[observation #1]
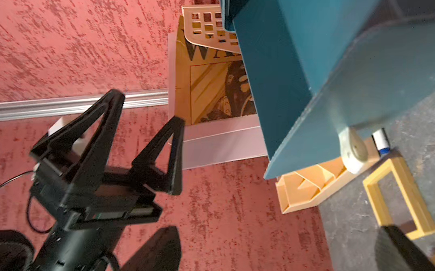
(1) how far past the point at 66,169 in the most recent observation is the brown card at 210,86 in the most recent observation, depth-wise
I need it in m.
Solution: 0.218 m.
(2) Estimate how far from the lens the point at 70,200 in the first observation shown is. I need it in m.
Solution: 0.236 m.
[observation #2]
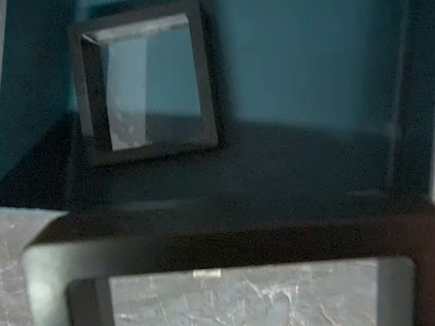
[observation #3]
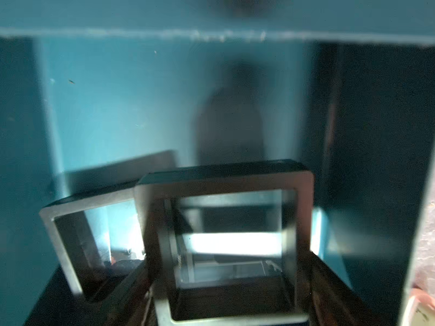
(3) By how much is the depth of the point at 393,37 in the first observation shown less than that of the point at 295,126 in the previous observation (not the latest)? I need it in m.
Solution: 0.169 m.
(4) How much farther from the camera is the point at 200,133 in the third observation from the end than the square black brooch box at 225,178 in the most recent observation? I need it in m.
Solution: 0.347 m.
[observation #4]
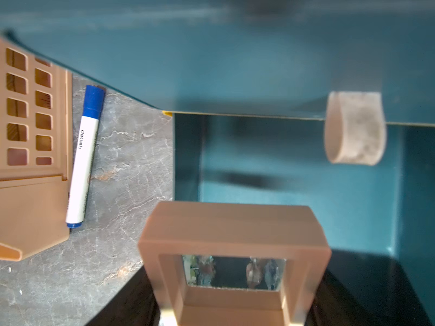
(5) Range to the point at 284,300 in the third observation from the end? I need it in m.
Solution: 0.289 m.
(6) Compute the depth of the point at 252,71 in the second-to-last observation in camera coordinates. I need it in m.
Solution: 0.105 m.
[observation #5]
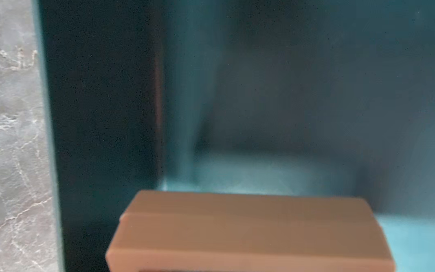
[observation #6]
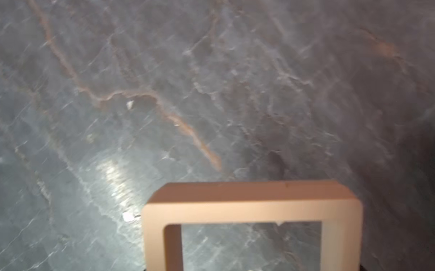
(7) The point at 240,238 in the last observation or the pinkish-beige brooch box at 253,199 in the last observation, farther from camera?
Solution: The point at 240,238 in the last observation.
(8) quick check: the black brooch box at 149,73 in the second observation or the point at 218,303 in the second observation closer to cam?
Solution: The black brooch box at 149,73 in the second observation.
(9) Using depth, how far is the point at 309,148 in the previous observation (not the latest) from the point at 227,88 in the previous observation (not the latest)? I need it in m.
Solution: 0.045 m.
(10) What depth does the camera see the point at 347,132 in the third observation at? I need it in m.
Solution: 0.093 m.
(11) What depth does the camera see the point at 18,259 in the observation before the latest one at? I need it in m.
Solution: 0.171 m.
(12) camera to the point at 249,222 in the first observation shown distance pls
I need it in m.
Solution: 0.732 m.
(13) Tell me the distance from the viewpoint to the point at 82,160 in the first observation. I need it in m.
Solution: 0.240 m.
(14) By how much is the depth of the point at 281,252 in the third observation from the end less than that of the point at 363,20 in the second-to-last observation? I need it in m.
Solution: 0.043 m.
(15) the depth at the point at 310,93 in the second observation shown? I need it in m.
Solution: 0.229 m.
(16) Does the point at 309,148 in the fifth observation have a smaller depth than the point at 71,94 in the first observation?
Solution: Yep.
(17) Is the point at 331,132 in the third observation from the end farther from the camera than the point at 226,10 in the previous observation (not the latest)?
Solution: Nope.
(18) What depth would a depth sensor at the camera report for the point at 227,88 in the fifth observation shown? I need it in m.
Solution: 0.124 m.
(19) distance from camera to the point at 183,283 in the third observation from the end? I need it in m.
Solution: 0.079 m.
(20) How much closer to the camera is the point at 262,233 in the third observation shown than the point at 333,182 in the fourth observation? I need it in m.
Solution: 0.040 m.
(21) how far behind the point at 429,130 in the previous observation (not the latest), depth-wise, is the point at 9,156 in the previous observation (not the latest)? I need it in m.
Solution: 0.060 m.
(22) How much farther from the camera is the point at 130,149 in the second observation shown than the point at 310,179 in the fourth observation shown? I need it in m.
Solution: 0.065 m.
